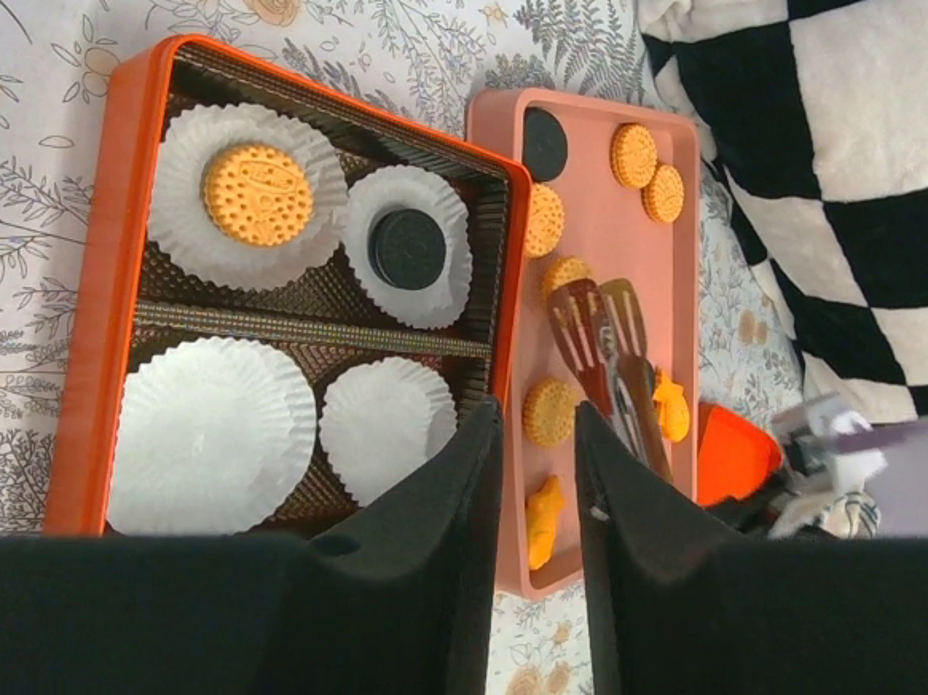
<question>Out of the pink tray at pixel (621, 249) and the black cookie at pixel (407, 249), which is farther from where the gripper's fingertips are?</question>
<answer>the pink tray</answer>
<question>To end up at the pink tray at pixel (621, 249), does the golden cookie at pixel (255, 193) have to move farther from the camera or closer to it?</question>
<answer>farther</answer>
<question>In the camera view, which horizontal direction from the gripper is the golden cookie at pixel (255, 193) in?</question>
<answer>left</answer>
